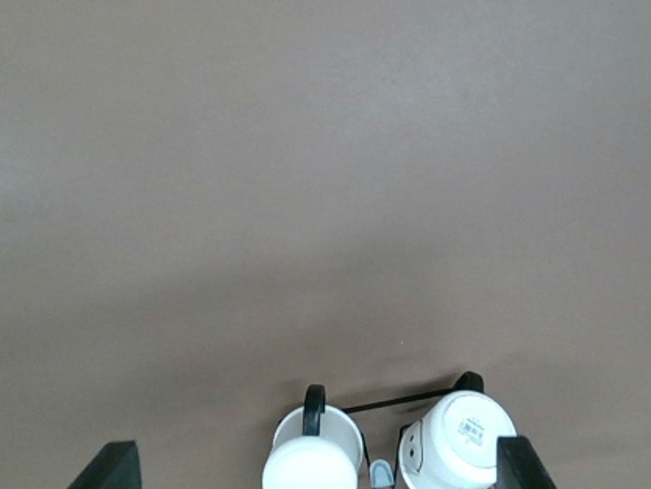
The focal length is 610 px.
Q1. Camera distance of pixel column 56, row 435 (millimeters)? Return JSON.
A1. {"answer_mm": 725}

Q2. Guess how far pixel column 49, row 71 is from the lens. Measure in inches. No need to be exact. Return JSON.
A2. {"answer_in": 26}

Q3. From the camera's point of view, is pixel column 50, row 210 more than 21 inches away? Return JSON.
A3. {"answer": true}

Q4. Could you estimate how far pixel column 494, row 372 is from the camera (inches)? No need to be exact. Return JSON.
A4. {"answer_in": 27}

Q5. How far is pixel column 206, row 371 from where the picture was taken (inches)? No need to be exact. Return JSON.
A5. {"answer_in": 28}

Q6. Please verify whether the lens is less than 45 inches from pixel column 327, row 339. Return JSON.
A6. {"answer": true}

